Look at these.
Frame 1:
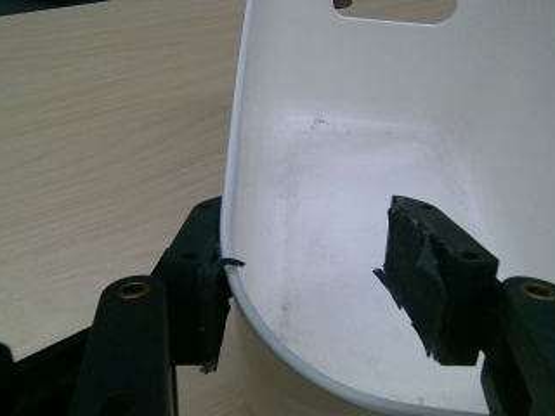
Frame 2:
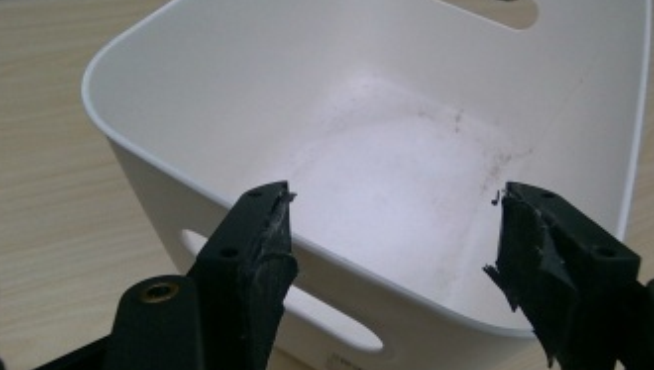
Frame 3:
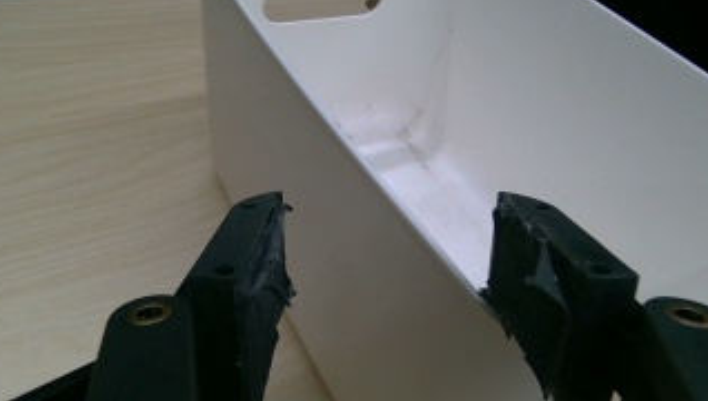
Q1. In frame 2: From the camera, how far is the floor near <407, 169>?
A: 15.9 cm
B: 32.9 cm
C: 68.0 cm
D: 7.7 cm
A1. B

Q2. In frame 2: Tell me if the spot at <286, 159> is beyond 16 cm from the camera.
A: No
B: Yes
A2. B

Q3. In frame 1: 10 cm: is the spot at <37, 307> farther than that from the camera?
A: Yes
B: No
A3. A

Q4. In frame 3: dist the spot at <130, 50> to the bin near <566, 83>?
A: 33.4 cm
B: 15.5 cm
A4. A

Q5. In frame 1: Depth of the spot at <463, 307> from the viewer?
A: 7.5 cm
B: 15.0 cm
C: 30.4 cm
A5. A

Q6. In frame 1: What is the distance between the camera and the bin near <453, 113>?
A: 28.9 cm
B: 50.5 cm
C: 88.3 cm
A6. A

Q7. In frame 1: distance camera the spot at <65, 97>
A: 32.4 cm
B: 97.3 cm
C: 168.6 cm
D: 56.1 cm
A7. A

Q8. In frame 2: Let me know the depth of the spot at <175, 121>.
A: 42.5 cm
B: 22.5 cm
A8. B

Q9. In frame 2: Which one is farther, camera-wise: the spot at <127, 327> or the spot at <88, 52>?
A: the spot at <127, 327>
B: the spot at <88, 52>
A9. B

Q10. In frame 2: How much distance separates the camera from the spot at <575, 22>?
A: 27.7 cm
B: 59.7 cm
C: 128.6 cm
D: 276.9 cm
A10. A

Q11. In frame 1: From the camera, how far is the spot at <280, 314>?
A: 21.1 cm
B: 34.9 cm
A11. A

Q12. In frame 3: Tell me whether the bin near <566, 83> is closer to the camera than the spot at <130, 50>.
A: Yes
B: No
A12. A

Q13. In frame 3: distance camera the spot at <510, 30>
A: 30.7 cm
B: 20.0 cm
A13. A

